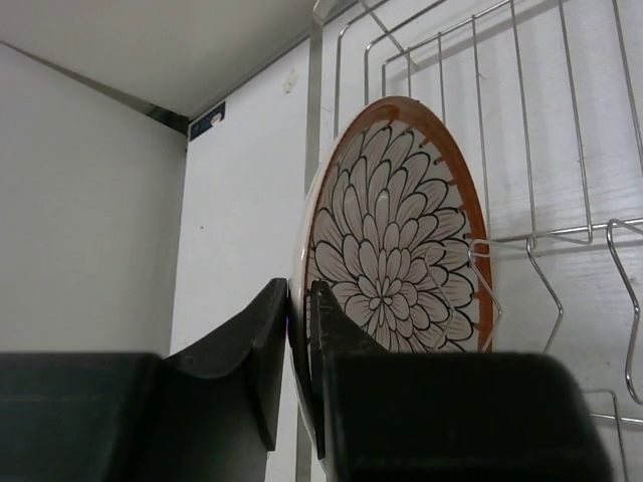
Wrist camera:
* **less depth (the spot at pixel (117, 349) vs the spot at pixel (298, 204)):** the spot at pixel (298, 204)
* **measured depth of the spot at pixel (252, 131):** 571 millimetres
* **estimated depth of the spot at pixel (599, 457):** 29 millimetres
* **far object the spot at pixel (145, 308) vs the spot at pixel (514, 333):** the spot at pixel (145, 308)
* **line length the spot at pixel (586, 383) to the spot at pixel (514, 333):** 50 millimetres
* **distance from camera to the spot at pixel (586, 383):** 244 millimetres
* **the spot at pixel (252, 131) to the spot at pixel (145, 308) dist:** 365 millimetres
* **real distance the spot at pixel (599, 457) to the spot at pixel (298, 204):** 447 millimetres
